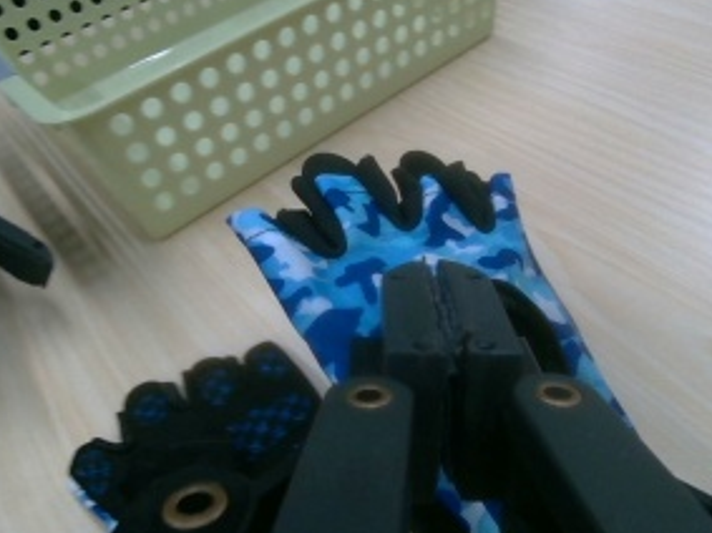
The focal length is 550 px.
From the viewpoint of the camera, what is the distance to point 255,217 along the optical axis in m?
0.157

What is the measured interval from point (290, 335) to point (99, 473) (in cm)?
8.7

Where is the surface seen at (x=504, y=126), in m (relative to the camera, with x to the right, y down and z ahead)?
(0.085, -0.079, 0.307)

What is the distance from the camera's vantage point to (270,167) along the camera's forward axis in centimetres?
30.6

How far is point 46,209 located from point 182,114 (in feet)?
0.412

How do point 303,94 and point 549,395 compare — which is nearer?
point 549,395

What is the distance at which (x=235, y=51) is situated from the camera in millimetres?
254

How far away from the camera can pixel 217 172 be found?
28.5cm

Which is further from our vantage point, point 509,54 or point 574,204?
point 509,54

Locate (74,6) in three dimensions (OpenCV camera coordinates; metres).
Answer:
(-0.193, -0.179, 0.382)

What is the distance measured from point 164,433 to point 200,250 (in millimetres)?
104

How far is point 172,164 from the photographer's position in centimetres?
26.6

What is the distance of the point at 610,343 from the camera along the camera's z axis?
0.211 metres

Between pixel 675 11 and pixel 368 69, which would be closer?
pixel 368 69

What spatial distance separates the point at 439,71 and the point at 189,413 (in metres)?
0.261

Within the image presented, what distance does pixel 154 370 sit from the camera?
0.777 ft

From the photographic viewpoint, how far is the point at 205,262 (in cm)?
27.5
